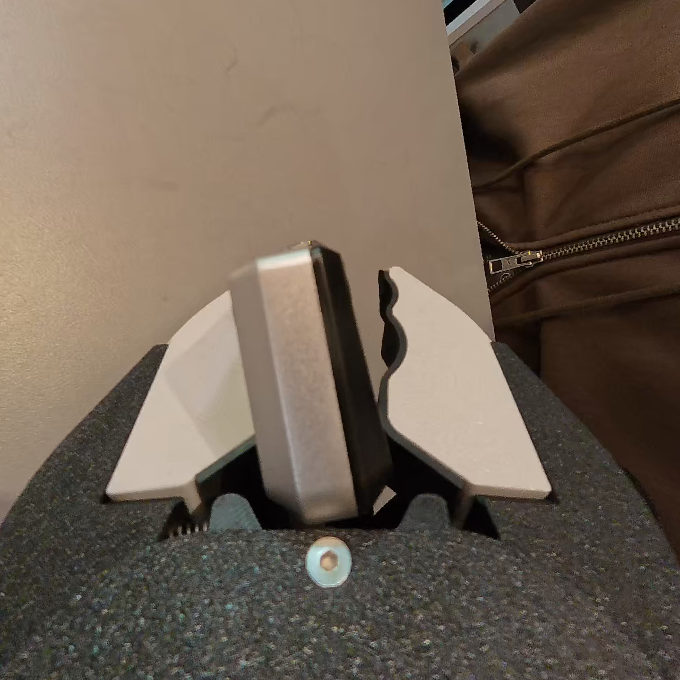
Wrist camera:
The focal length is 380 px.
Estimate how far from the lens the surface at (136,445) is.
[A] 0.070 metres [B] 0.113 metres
A
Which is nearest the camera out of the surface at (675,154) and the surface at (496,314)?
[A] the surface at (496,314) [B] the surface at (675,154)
B
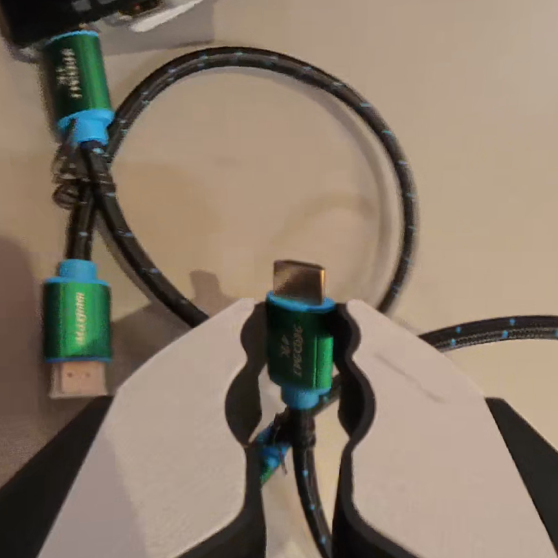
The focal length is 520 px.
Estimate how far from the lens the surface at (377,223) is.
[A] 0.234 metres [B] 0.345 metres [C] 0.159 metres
A
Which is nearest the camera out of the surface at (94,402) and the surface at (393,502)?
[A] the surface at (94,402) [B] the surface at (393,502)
B
